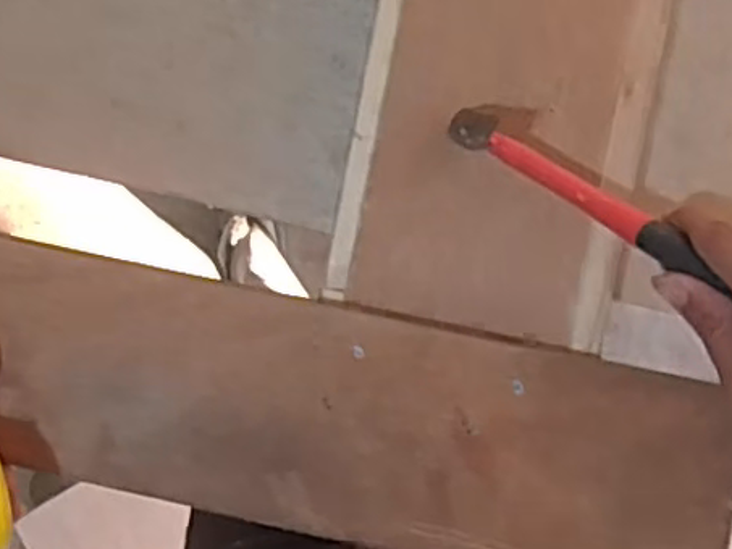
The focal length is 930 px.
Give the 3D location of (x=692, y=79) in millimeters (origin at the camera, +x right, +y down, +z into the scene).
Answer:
(181, -109, 525)

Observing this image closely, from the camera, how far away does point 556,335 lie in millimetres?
505

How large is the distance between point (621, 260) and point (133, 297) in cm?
25.7

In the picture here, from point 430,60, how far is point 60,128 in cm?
24.7

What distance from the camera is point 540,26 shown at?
484 millimetres

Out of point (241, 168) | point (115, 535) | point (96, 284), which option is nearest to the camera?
point (96, 284)

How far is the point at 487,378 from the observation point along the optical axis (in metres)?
0.49

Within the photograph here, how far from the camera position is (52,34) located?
1.883 ft

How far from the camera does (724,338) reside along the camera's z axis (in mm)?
443

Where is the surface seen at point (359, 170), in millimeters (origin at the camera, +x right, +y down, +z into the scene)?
(-4, -56, 496)

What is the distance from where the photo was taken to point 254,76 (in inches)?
21.99

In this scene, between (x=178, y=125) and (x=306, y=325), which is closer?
(x=306, y=325)

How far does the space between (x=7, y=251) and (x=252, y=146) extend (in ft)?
0.52

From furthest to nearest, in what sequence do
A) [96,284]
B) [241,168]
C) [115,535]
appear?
[115,535], [241,168], [96,284]

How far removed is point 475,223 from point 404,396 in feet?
0.32

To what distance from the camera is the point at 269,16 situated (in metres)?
0.55

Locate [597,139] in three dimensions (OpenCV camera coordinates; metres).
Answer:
(0.120, -0.071, 0.491)

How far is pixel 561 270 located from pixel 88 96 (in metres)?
0.31

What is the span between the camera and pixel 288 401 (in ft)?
1.61

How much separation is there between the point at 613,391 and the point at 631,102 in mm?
150

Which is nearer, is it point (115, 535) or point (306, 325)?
point (306, 325)

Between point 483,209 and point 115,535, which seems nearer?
point 483,209

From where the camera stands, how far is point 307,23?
553 mm
